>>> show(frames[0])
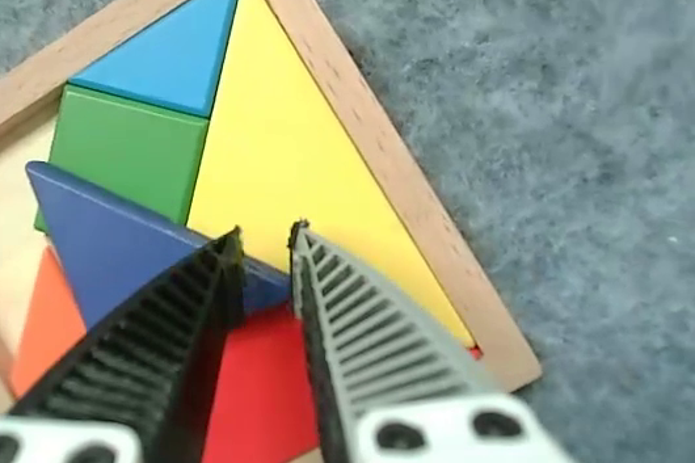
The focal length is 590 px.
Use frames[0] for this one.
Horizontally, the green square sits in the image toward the left.
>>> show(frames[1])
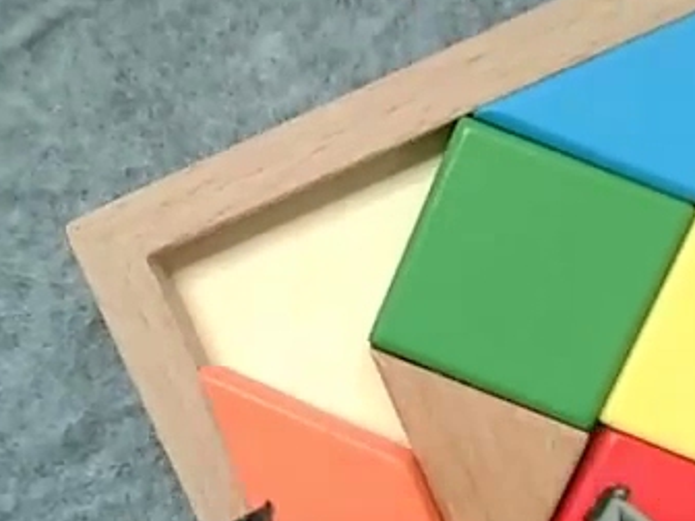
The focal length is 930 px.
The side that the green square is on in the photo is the right.
